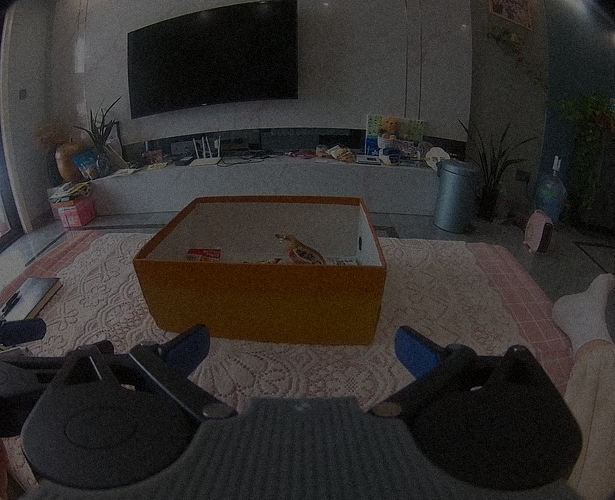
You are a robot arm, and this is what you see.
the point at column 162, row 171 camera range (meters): 1.65
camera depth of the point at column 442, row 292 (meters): 0.44
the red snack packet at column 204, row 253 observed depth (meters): 0.43
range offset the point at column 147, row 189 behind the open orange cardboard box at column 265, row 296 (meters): 1.41
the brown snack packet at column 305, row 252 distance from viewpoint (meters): 0.38
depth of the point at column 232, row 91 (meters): 1.53
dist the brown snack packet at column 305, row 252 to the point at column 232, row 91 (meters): 1.61
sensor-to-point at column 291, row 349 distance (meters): 0.34
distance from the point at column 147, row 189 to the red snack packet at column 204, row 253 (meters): 1.65
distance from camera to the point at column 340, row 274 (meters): 0.29
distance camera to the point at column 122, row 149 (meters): 1.80
